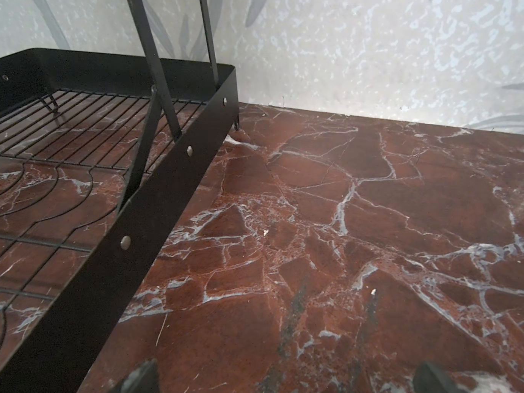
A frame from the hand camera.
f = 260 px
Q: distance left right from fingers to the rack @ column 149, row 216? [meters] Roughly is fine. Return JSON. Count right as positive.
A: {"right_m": -0.10}
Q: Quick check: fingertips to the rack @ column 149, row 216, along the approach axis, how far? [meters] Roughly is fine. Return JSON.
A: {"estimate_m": 0.10}
